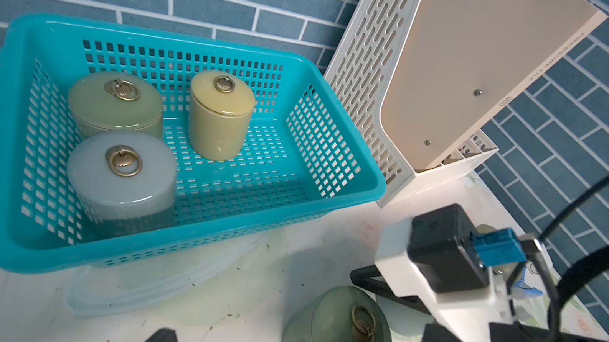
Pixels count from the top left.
Would the pale green tea canister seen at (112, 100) mostly fit inside a crop of the image's left half?
(a) no
(b) yes
Answer: (b) yes
If this image were projected onto a see-through screen, is the pale green tea canister on the left or right for viewers on the projector's side?
(a) right
(b) left
Answer: (b) left
